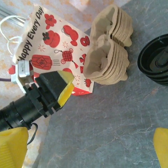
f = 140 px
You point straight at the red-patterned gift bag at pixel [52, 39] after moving 11.7 centimetres to the left and 1.0 centimetres up.
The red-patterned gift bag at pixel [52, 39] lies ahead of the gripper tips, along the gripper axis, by 36.6 centimetres.
